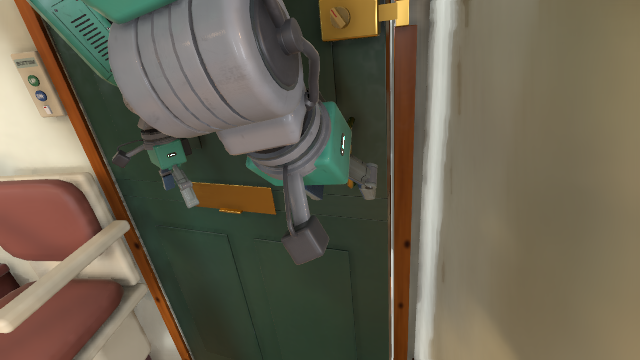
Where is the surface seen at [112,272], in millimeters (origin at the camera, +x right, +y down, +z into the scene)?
(-657, 293, 970)

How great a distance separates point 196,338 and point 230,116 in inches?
54.49

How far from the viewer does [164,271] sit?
3.650ft

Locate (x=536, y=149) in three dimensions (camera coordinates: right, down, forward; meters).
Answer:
(0.189, -0.027, 0.267)

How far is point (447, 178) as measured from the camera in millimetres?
571

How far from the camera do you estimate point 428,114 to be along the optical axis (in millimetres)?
721

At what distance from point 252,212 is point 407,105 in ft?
1.601

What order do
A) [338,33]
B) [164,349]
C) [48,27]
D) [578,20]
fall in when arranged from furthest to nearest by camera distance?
[164,349] → [48,27] → [338,33] → [578,20]

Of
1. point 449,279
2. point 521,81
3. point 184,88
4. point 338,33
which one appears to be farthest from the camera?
point 449,279

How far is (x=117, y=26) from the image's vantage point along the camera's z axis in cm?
14.1

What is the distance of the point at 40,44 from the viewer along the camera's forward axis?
31.04 inches

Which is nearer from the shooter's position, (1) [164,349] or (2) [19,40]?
(2) [19,40]

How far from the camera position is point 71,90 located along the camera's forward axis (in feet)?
2.769

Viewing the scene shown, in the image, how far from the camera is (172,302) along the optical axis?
1.193 meters

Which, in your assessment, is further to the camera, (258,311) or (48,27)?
(258,311)

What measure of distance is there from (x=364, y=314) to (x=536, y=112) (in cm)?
75.1

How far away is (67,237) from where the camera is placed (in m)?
0.855

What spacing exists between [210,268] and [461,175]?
0.834 meters

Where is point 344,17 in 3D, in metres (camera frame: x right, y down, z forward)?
(0.041, -0.269, 0.508)

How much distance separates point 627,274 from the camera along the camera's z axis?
177 millimetres

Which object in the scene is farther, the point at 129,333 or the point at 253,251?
the point at 129,333

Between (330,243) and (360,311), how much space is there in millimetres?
239

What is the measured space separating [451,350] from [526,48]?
55.3cm
